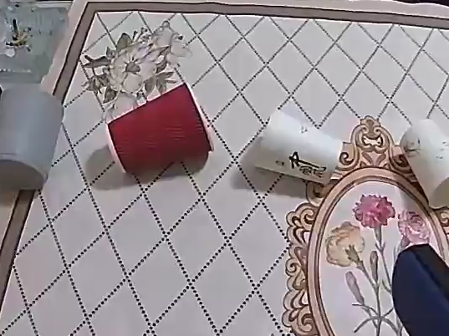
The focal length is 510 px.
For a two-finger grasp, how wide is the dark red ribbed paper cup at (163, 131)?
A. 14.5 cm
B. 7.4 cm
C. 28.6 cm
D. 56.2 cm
B
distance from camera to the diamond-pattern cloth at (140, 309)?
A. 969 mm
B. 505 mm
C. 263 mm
B
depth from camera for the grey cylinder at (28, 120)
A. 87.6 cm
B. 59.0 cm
B
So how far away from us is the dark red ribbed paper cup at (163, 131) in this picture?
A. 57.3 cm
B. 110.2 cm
A
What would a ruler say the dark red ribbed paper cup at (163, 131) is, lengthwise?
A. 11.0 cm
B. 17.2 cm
A
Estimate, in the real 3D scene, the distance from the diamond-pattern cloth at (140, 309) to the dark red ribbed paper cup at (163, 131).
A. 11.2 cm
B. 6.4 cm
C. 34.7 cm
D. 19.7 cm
D
